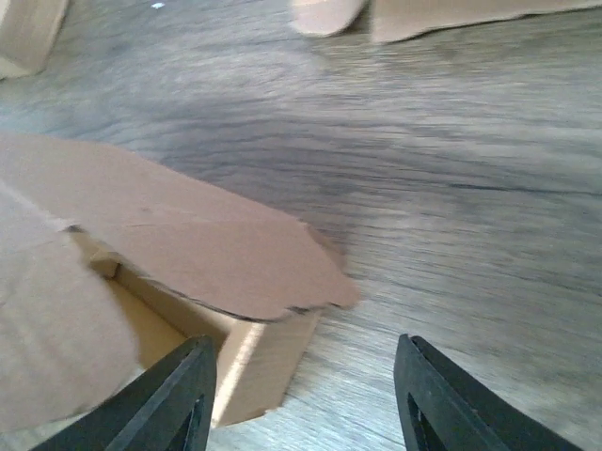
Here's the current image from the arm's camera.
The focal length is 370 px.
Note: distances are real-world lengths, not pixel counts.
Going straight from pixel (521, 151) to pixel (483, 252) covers 5.0 cm.
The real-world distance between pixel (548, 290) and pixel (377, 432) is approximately 9.8 cm.
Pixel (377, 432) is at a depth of 16.9 cm.
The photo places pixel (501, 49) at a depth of 18.5 cm.
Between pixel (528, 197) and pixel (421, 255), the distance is 5.3 cm.
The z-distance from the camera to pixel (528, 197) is 16.3 cm.
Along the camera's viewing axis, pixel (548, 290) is 15.1 cm out.
